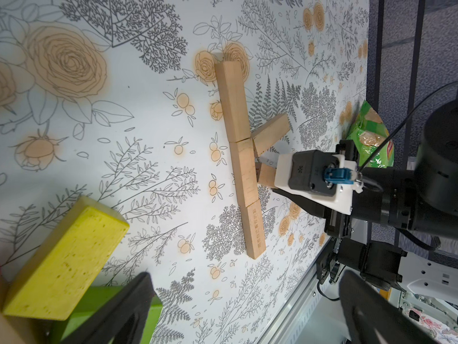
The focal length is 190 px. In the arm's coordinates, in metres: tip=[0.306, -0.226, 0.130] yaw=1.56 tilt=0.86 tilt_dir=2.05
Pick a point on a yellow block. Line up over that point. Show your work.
Yellow block: at (66, 259)
Spot straight below the gripper: (154, 222)
Offset right in the image ≈ -0.060 m
Offset up in the image ≈ 0.002 m
Image right, in the arm's axes = (cos(yaw), sin(yaw)) = (cos(1.56), sin(1.56)) = (0.011, 1.000)
Image up, in the arm's axes = (-sin(yaw), cos(yaw)) = (-1.000, 0.011)
Move = offset right * image right + offset up * image up = -0.060 * (0.011, 1.000) + 0.002 * (-1.000, 0.011) = (-0.003, -0.060) m
Goal = tip + move = (0.306, -0.226) + (-0.003, -0.060) = (0.303, -0.286) m
Distance to move = sqrt((-0.003)^2 + (-0.060)^2) = 0.060 m
Lined up before the move (within 0.02 m)? 0.060 >= 0.02, so no
